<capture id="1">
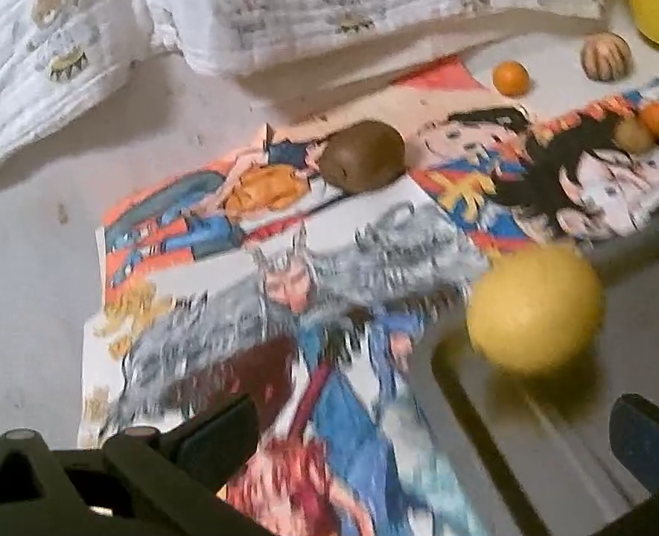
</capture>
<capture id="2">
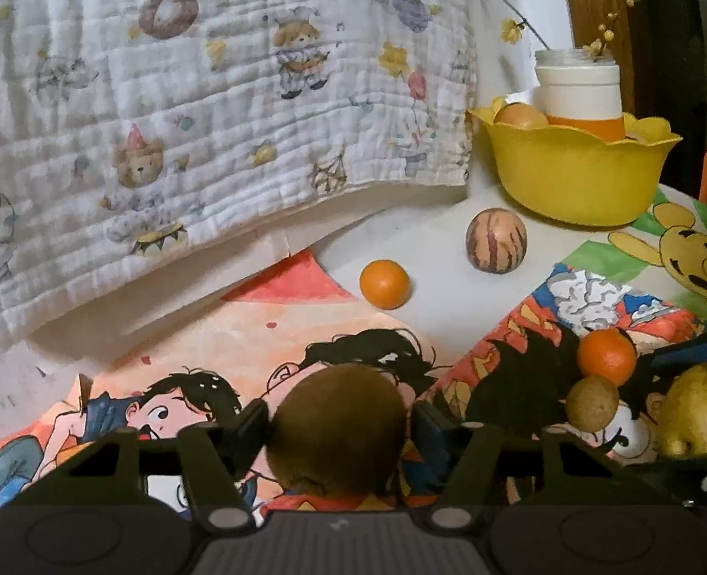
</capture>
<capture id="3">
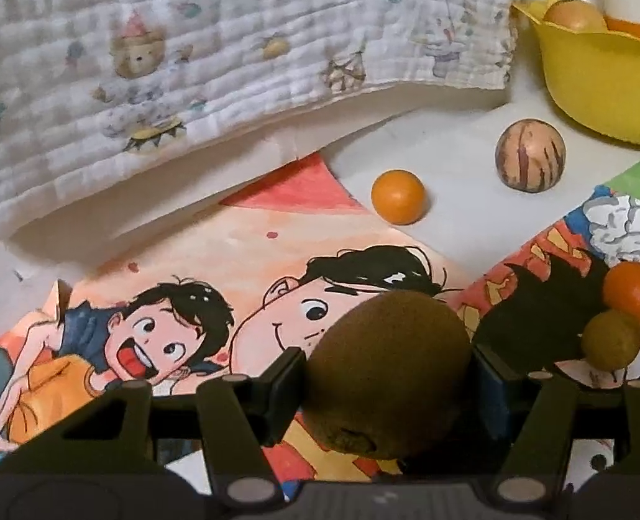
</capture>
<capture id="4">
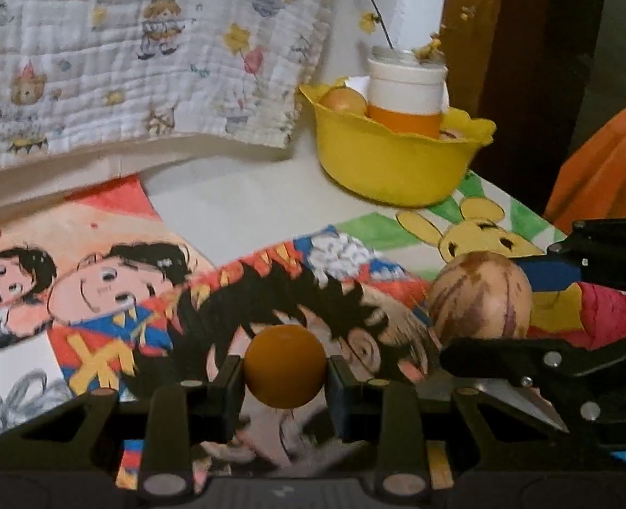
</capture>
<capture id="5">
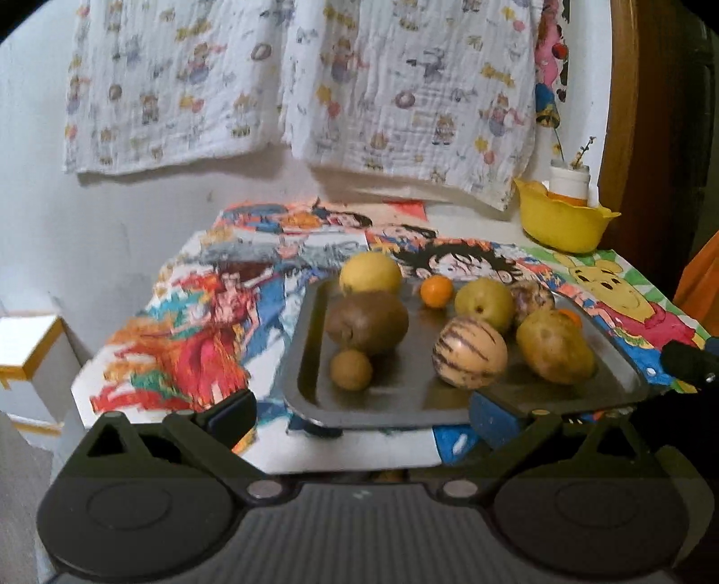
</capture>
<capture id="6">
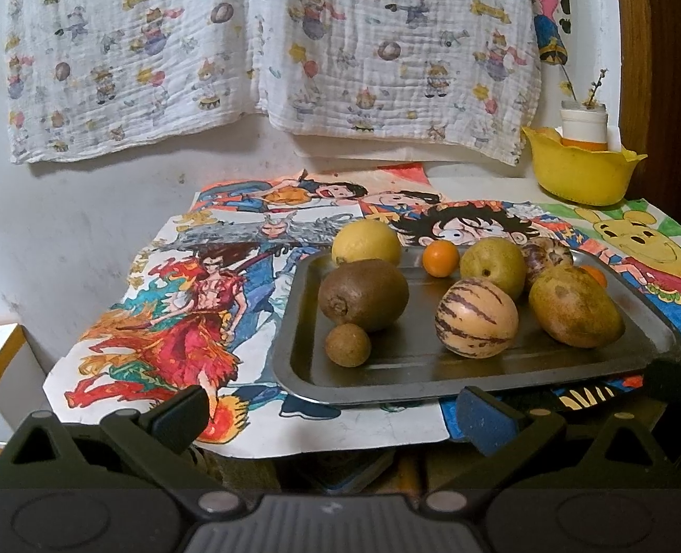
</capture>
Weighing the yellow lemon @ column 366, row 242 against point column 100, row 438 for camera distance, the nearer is point column 100, row 438.
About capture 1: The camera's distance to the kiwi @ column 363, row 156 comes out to 378 mm.
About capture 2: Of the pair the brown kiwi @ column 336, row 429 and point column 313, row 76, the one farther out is point column 313, row 76.
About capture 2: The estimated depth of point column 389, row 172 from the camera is 288 mm.
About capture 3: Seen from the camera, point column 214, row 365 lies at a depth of 227 mm.
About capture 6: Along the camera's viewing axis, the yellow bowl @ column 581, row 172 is 485 mm out.
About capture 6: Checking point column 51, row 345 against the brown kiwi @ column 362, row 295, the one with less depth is the brown kiwi @ column 362, row 295.
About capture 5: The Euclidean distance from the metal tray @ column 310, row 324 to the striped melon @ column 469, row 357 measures 130 mm.
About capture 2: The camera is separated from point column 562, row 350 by 196 mm.
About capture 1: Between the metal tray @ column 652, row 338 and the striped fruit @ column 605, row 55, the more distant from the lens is the striped fruit.
